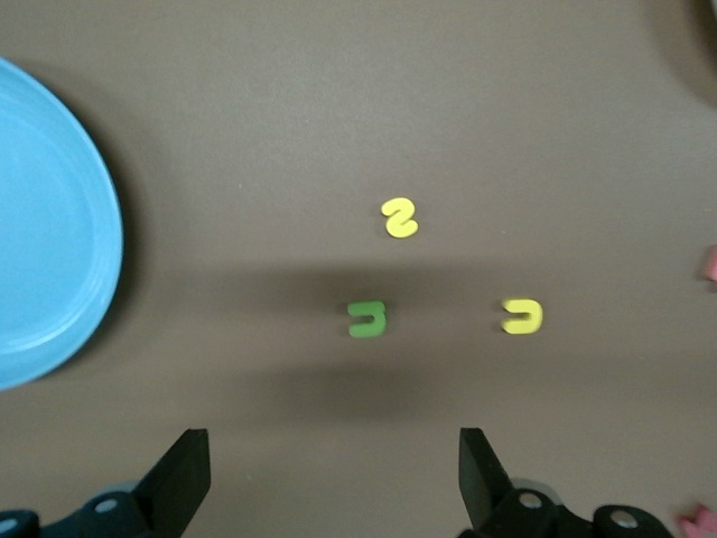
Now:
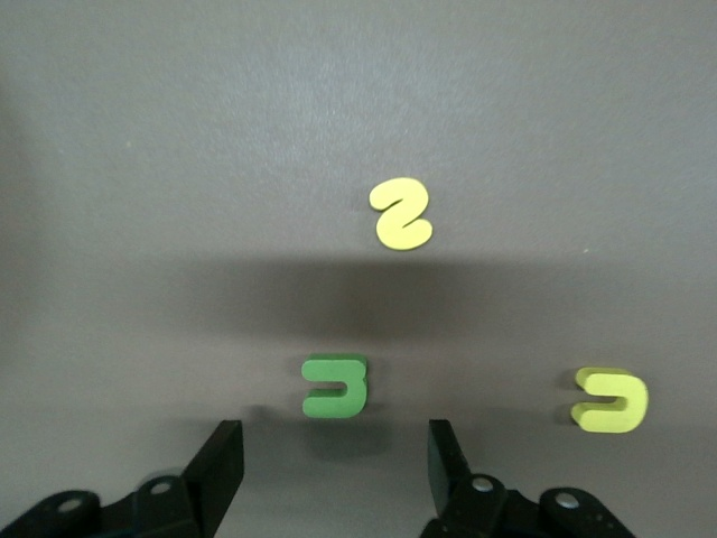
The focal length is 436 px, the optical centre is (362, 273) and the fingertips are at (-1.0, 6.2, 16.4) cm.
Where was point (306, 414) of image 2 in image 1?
[351, 335]
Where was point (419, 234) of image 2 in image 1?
[410, 228]
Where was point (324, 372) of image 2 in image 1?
[360, 310]
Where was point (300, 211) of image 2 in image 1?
[342, 219]
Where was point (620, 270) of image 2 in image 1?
[522, 241]
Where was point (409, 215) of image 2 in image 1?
[404, 218]
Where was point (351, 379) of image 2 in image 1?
[376, 313]
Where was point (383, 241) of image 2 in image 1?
[390, 233]
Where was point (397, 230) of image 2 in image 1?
[398, 226]
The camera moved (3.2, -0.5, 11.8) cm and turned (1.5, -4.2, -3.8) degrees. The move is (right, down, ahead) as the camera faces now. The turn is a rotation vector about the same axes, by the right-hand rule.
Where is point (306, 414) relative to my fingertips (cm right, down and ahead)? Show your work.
In image 1: (351, 335)
Lens distortion: small
With the camera's turn undone = (351, 335) rotated by (-1.5, 4.2, 3.8) degrees = (378, 347)
Parallax in x = 378 - 306 = 72 px
Pixels from centre = 378 - 362 = 16 px
Depth = (focal length * move right - pixels from centre * move ahead) / parallax = (436 * 3.2 - 16 * 11.8) / 72 = (1395.2 - 188.8) / 72 = 1206.4 / 72 = 16.8 cm
Right of the camera = (x - centre x) * depth / focal length = (306 - 362) * 16.8 / 436 = -2.2 cm
Down from the camera = (y - centre y) * depth / focal length = (414 - 273) * 16.8 / 436 = 5.4 cm
From the fingertips = (right, down, depth) - fingertips = (-2.2, 5.4, 16.8) - (-1.0, 6.2, 16.4) = (-1.2, -0.8, 0.4) cm
Between the fingers? yes
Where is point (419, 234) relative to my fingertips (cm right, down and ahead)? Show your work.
In image 1: (410, 228)
Lens distortion: small
With the camera's turn undone = (410, 228) rotated by (-1.5, 4.2, 3.8) degrees = (445, 243)
Parallax in x = 445 - 419 = 26 px
Pixels from centre = 445 - 362 = 83 px
Depth = (focal length * move right - pixels from centre * move ahead) / parallax = (436 * 3.2 - 83 * 11.8) / 26 = (1395.2 - 979.4) / 26 = 415.8 / 26 = 16.0 cm
Right of the camera = (x - centre x) * depth / focal length = (419 - 362) * 16.0 / 436 = 2.1 cm
Down from the camera = (y - centre y) * depth / focal length = (234 - 273) * 16.0 / 436 = -1.4 cm
From the fingertips = (right, down, depth) - fingertips = (2.1, -1.4, 16.0) - (-1.0, 6.2, 16.4) = (3.1, -7.6, -0.4) cm
Between the fingers? no
